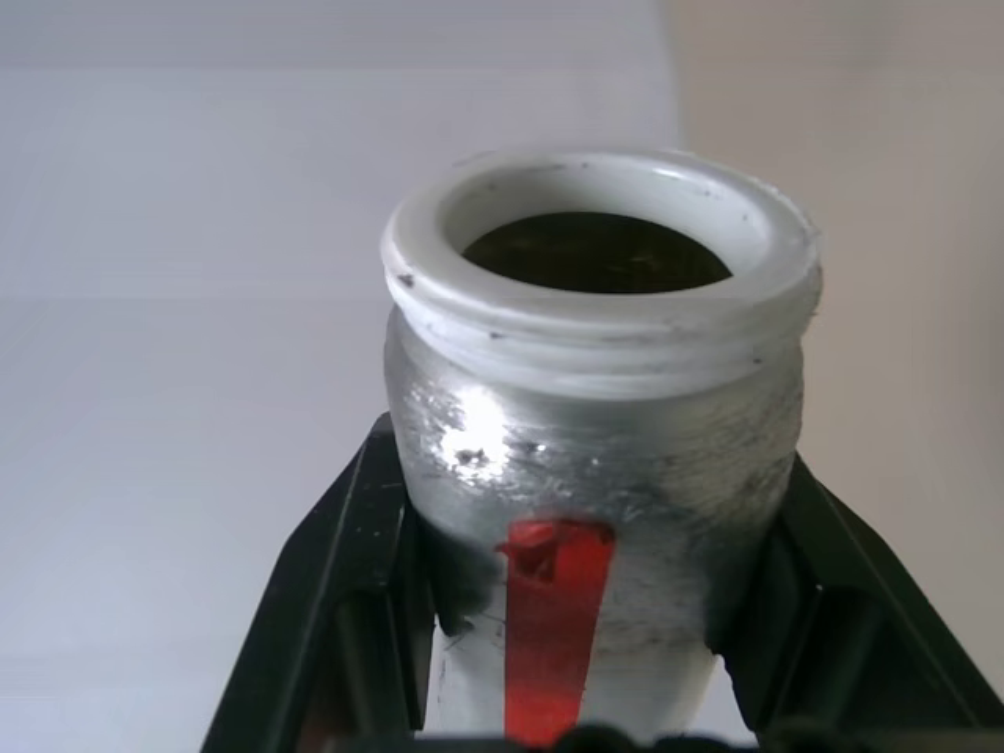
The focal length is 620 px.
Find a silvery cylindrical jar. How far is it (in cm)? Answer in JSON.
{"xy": [632, 414], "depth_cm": 5.4}
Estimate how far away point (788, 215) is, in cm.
6.0
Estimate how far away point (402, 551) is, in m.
0.07
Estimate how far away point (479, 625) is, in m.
0.07
